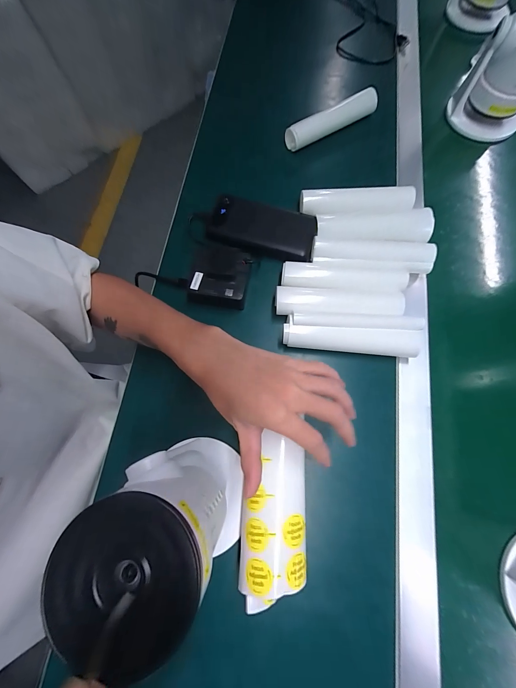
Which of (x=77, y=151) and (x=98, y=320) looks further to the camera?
(x=77, y=151)

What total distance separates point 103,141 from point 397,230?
5.133 ft

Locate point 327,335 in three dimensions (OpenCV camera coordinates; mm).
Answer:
(87, -11, 335)

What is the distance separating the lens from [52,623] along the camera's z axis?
143 millimetres

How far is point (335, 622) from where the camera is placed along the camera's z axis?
0.951 ft

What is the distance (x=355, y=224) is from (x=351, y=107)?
20.1 cm

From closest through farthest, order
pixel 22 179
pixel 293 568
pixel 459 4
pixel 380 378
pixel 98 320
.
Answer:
pixel 293 568 → pixel 98 320 → pixel 380 378 → pixel 459 4 → pixel 22 179

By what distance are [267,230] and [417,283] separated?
223 millimetres

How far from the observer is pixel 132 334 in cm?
29.8

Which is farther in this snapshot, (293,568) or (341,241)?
(341,241)

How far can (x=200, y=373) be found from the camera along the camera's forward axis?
24.7 cm

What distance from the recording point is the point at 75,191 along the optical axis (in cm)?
133.1

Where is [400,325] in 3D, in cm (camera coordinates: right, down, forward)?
(17.2, -2.3, 32.6)

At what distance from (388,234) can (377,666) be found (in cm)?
48.5

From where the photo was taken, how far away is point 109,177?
139.8 centimetres

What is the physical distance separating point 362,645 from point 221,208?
21.56 inches

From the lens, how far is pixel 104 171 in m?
1.382

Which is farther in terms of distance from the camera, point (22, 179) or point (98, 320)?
point (22, 179)

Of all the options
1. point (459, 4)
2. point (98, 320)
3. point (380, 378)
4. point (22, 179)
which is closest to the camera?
point (98, 320)

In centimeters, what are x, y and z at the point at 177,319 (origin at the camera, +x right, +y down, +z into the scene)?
(-8.4, -2.6, 28.4)

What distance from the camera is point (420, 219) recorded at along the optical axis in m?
0.363

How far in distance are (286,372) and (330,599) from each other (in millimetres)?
265

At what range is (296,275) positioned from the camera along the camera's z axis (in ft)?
1.186
